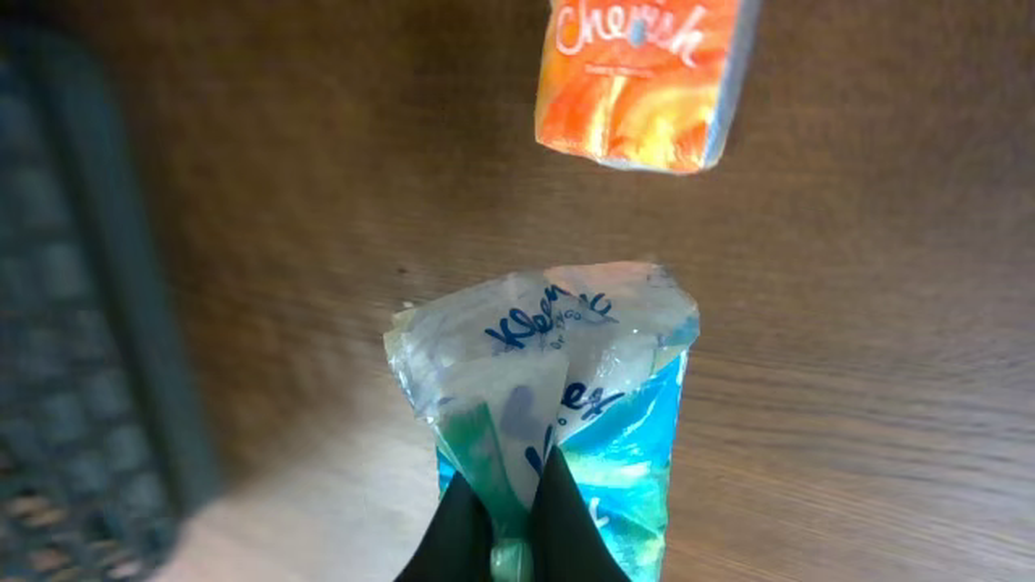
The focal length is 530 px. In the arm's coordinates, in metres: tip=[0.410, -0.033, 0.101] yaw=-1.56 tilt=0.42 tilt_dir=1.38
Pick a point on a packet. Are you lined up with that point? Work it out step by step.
Packet: at (644, 57)
Where the gripper would land: (636, 286)
Offset right in the picture ≈ 0.001 m
Offset up in the picture ≈ 0.074 m
Picture right, in the arm's axes = (cos(yaw), sin(yaw)) = (cos(-1.56), sin(-1.56)) = (0.011, -1.000)
Picture up, in the arm's axes = (-sin(yaw), cos(yaw)) = (1.000, 0.011)
Move = offset right · picture right + offset up · picture up = 0.001 · (0.011, -1.000) + 0.074 · (1.000, 0.011) = (0.074, 0.000) m
Target = tip + move = (0.410, -0.033) + (0.074, 0.000) = (0.484, -0.033) m
Distance to move = √(0.074² + 0.000²) = 0.074 m
Lined up (within 0.02 m)? 0.074 ≥ 0.02, so no
